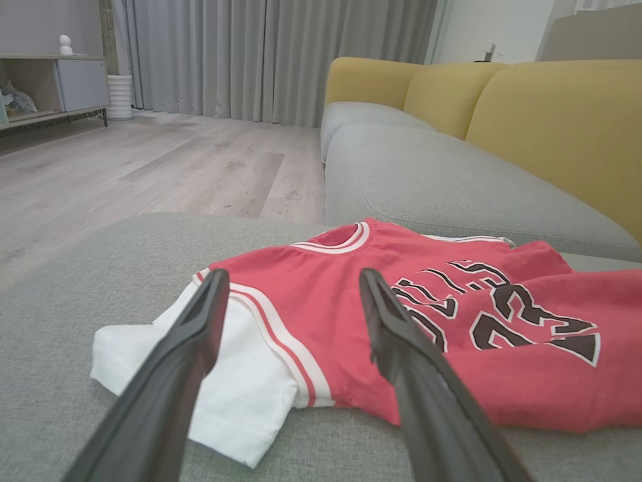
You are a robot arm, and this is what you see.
**I'd like the distance from the camera to the point at (x=487, y=251). [m] Just the number.**
0.37

**closest to cam between the garment near (x=467, y=314) and the point at (x=391, y=99)?**
garment near (x=467, y=314)

**What's the camera's distance to the point at (x=43, y=314) in m? Just the number.**
0.23

**How far from the point at (x=154, y=186) is the garment near (x=467, y=314) in m? Just the number.**
1.55

**In this picture, how far from the camera is the point at (x=457, y=53) in m? Just the number.**
2.56

**How far does the point at (x=461, y=25) lie from the point of view of this shot in m? Just the number.**
2.54

**Tell me how far into the scene the point at (x=368, y=41) sits, measured from the camera. [m] Just the number.**
3.23

**Estimate how far from the lens the point at (x=154, y=186) is. [m] Just the number.**
1.48

